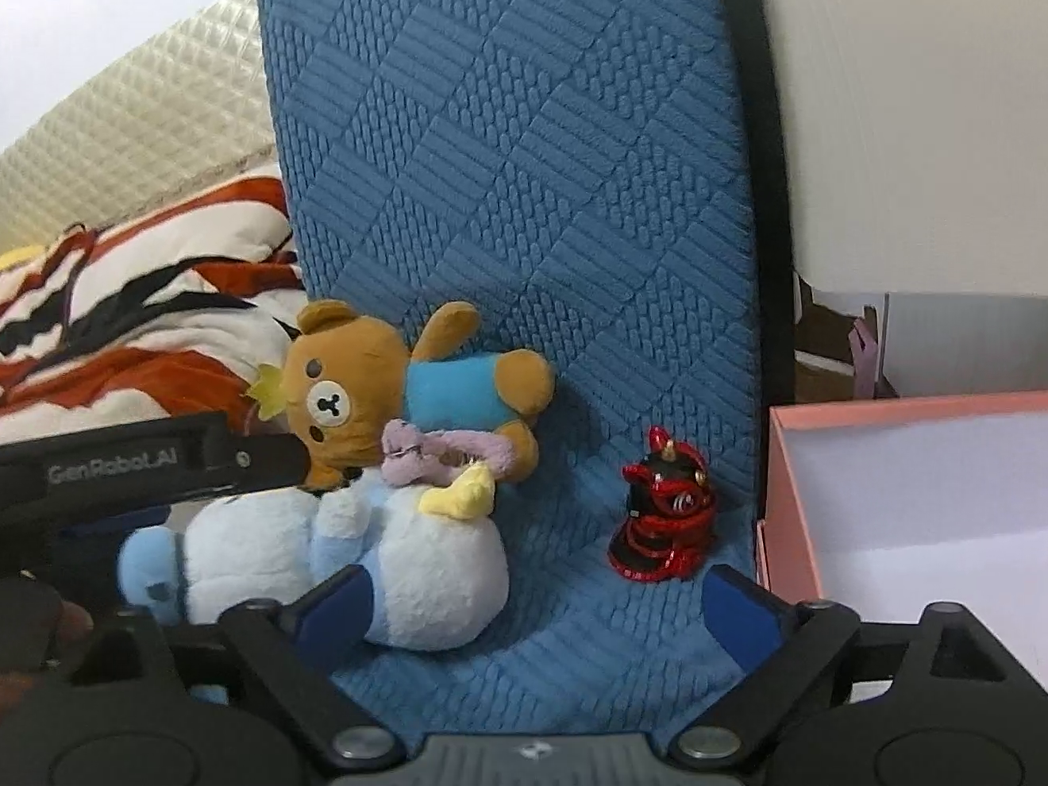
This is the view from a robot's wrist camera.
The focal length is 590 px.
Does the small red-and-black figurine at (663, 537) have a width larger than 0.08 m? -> no
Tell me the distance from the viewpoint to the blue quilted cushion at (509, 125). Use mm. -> 353 mm
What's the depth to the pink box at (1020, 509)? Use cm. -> 30.2 cm
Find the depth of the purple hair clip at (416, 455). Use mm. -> 353 mm
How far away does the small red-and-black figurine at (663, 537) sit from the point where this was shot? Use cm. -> 36.4 cm
